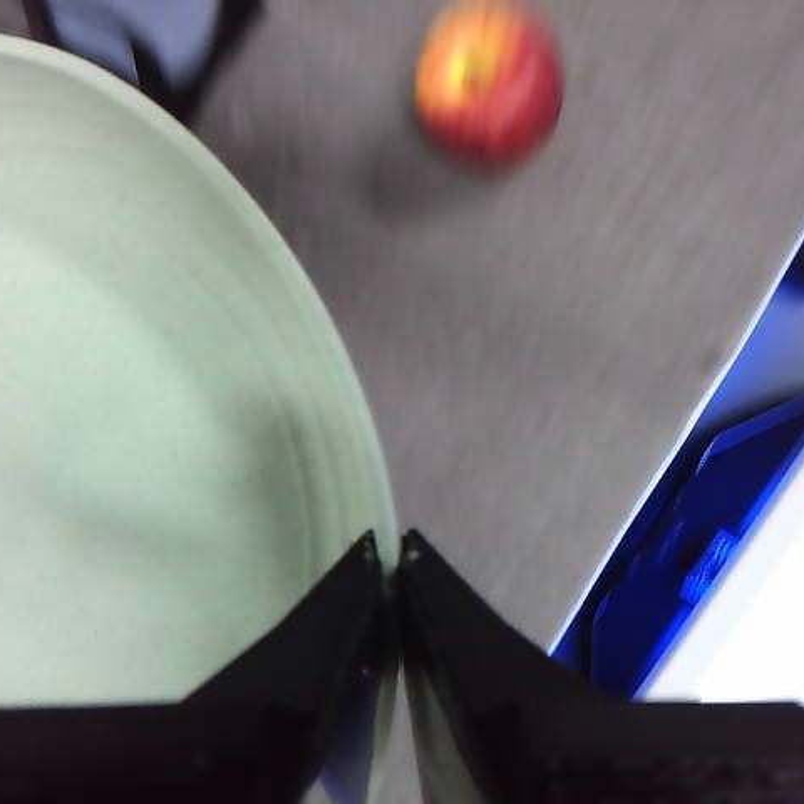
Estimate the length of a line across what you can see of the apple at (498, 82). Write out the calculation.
Physical size ≈ 7.1 cm
Edge pixels: (416, 82), (561, 82)
Apparent size = 561 - 416 = 145 px
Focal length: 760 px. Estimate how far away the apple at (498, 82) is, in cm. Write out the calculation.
Depth = focal length · physical size / apparent size = 760 · 7.1 / 145 = 37.2 cm
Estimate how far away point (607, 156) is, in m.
0.403
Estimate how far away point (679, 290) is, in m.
0.381
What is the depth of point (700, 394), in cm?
37.1
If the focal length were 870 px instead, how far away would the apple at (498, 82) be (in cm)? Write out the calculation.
Depth = focal length · physical size / apparent size = 870 · 7.1 / 145 = 42.6 cm
